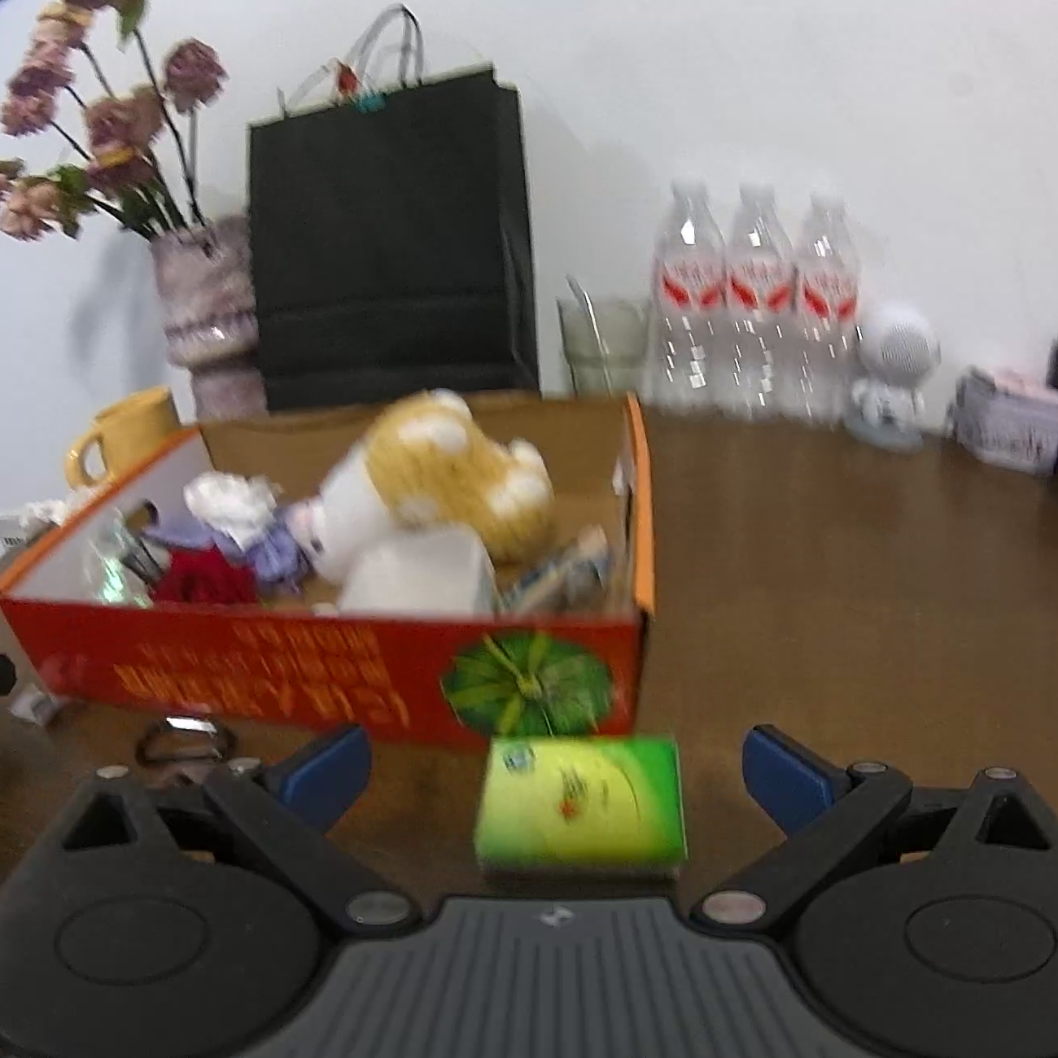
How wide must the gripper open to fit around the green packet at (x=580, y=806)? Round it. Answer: Roughly 7 centimeters
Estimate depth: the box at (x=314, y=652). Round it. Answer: Roughly 20 centimeters
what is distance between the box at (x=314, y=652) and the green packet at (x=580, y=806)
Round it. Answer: Roughly 11 centimeters
